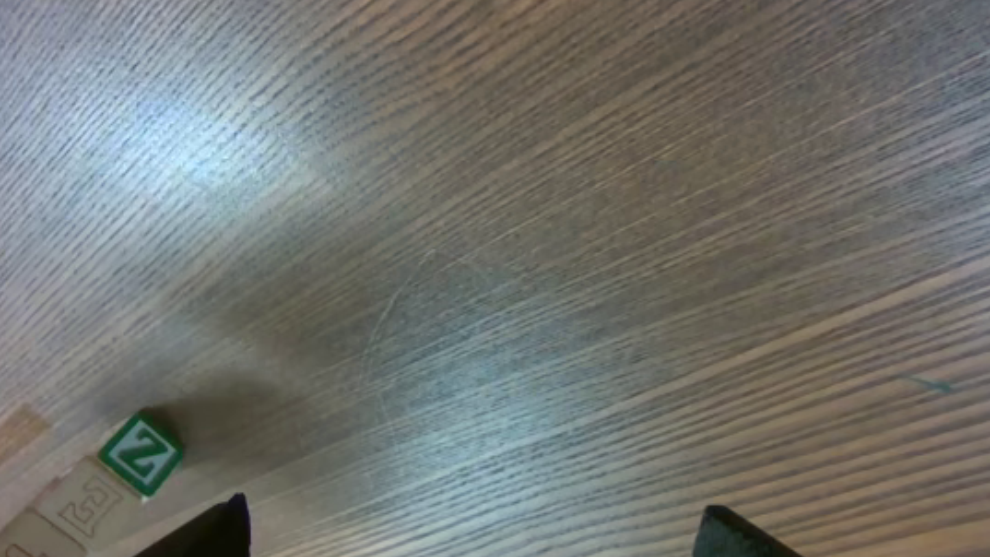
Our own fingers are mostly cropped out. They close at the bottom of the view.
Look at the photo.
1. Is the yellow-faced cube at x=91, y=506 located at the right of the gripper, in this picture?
No.
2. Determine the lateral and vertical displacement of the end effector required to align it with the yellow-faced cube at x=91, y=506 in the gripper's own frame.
Left by 0.155 meters and down by 0.099 meters.
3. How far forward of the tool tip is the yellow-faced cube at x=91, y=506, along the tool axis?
0.113 meters.
